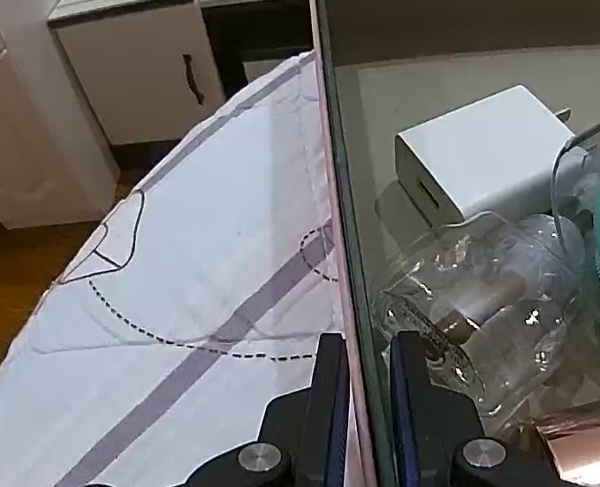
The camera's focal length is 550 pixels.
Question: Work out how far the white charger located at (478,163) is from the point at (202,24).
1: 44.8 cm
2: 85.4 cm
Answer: 2

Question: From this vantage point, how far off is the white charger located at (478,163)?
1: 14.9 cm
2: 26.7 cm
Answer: 1

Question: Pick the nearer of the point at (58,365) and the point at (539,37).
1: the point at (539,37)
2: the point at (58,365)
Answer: 2

